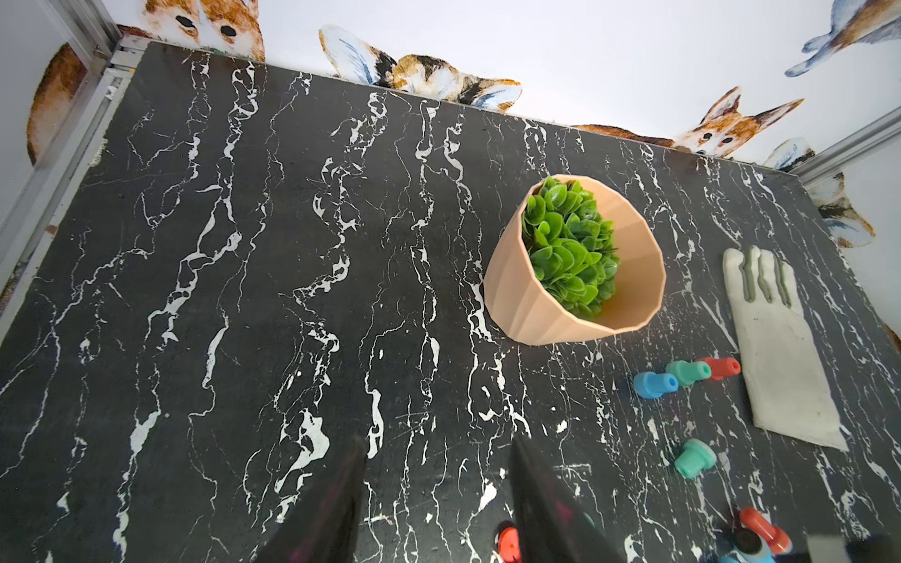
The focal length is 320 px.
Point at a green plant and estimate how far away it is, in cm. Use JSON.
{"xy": [568, 237], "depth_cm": 24.4}
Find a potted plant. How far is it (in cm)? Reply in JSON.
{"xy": [577, 274], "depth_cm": 25.3}
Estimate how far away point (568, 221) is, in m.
0.24
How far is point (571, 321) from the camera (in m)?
0.23
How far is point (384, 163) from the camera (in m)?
0.38
